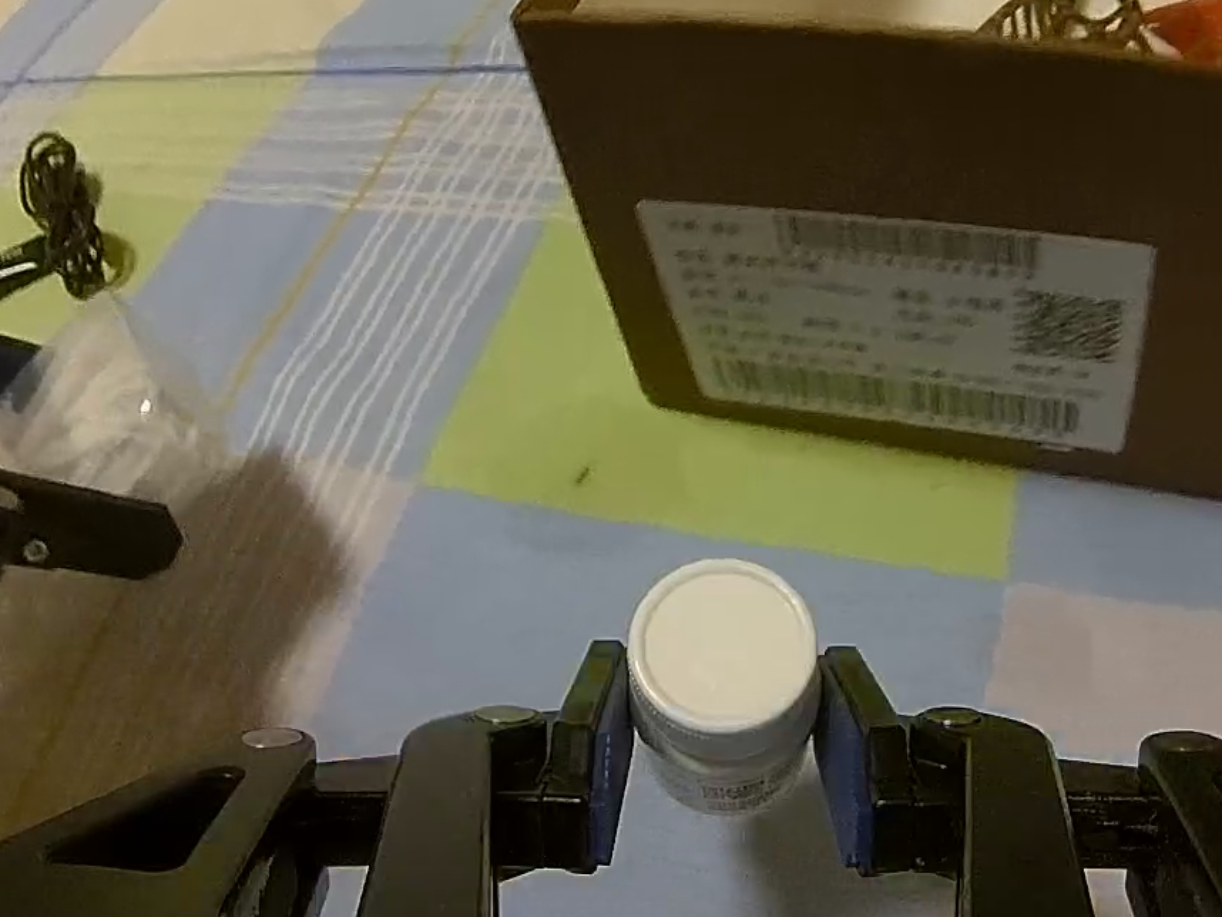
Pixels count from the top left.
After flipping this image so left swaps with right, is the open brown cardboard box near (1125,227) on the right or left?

Left

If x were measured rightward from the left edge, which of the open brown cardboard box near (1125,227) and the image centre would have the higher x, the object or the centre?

The object

